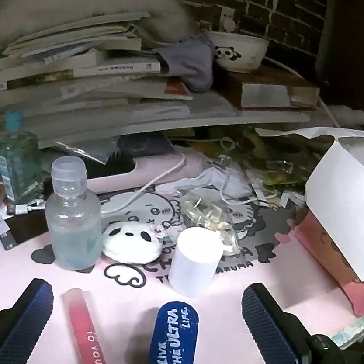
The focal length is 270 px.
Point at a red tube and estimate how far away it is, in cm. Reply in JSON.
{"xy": [88, 347], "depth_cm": 17.6}
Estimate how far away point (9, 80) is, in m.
0.337
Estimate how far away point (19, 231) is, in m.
0.275
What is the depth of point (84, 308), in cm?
20.3
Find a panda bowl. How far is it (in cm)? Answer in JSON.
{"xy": [239, 51], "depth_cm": 34.9}
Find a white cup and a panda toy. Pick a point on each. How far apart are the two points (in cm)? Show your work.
White cup: at (195, 261), depth ≈ 20.5 cm
Panda toy: at (132, 242), depth ≈ 24.4 cm
Difference in the image plane ≈ 5.2 cm
Depth difference = 24.4 - 20.5 = 3.9 cm
Straight-line distance = √(difference in the image plane² + depth difference²) = √(5.2² + 3.9²) = 6.5 cm
